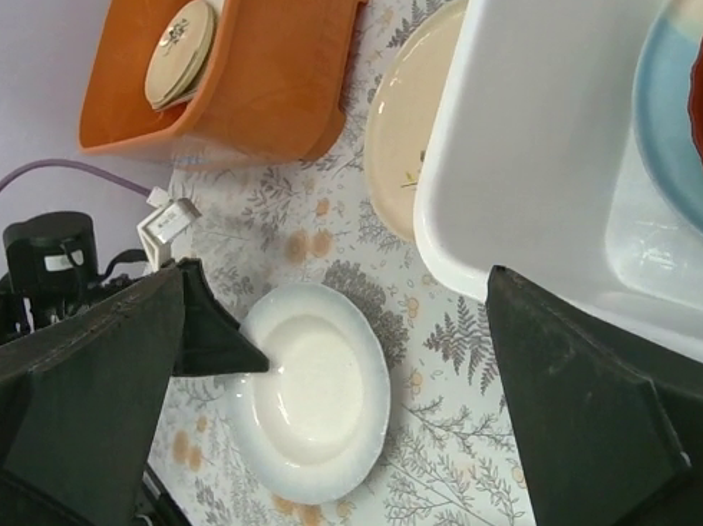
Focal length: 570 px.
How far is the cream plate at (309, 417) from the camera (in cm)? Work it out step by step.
Physical size ≈ 18.5 cm
Edges: (308, 284), (308, 503)
Size in pixels = 503 - 284 = 219 px
Depth = focal length · physical size / size in pixels = 570 · 18.5 / 219 = 48.2 cm
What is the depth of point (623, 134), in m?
0.339
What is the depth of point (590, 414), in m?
0.088
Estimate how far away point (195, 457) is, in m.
0.655
